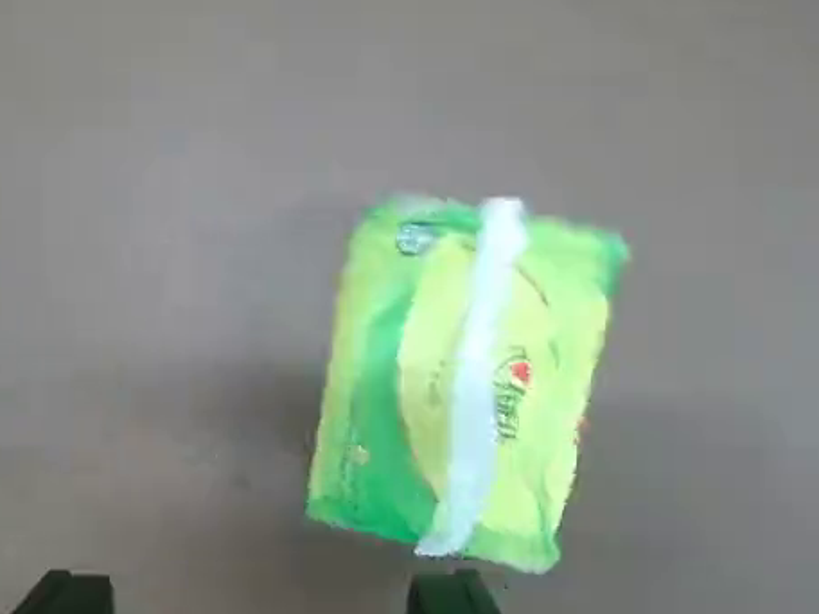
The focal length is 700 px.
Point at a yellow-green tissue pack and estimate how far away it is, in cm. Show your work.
Location: (473, 309)
Endpoints: (419, 554), (500, 199)
Size in pixels = √((500 - 419)² + (554 - 199)²) = 364 px
Actual size ≈ 12.8 cm
Depth = focal length × actual size / size in pixels = 700 × 12.8 / 364 = 24.6 cm
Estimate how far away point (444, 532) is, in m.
0.249
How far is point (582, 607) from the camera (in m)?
0.315
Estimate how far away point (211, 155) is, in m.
0.310
